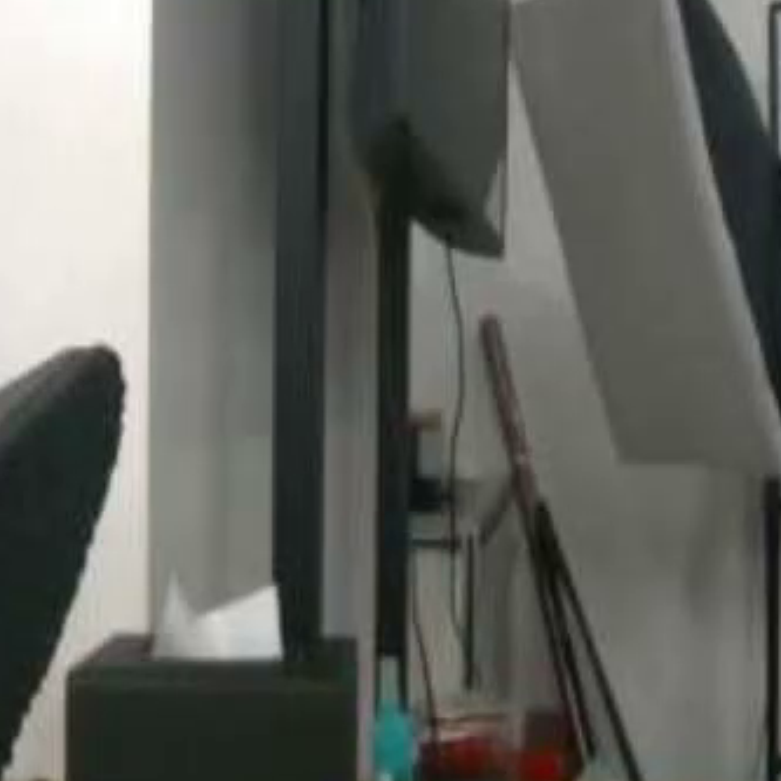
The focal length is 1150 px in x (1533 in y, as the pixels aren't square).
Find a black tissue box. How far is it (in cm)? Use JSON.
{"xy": [188, 751], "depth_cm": 81.7}
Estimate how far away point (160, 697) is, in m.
0.814
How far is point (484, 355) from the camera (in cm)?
298.8
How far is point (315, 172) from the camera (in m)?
1.055
